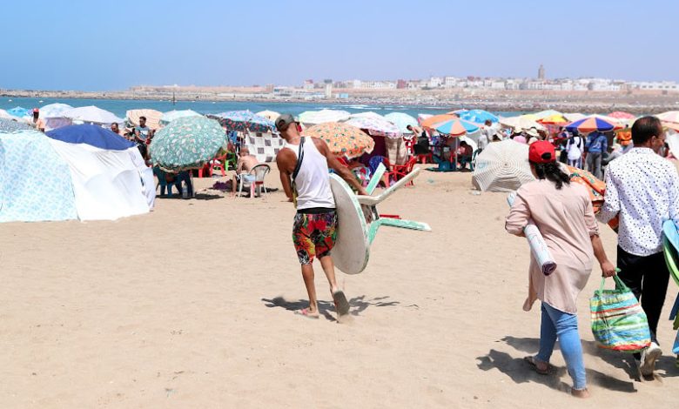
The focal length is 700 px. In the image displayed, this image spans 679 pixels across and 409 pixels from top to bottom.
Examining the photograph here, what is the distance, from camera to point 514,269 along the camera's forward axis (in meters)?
6.97

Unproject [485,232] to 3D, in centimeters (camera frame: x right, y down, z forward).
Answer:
(188, 37, 908)

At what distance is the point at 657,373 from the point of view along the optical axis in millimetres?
4074

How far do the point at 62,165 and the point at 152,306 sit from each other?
532cm

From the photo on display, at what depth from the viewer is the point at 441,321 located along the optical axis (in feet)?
16.7

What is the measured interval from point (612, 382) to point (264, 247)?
15.3ft

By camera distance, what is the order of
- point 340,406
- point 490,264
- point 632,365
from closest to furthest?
point 340,406, point 632,365, point 490,264

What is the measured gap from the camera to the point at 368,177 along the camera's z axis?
13.4m

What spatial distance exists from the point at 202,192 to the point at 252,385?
9.90m

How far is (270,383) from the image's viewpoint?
3744mm

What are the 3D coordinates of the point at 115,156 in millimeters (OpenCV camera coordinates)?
(-3323, -716, 10414)

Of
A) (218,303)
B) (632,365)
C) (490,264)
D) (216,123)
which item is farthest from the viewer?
(216,123)

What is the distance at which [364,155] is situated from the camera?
14805mm

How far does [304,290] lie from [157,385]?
2461mm

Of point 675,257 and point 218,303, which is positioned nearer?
point 675,257

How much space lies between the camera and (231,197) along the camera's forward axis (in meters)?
12.6

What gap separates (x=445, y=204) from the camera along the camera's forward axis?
471 inches

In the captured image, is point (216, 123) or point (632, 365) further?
point (216, 123)

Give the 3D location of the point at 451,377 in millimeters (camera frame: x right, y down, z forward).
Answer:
(629, 971, 3949)

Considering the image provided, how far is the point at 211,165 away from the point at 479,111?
9.71 meters

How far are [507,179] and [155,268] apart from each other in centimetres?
844

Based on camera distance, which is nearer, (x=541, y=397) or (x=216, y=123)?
(x=541, y=397)

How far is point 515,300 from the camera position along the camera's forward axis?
5.77m
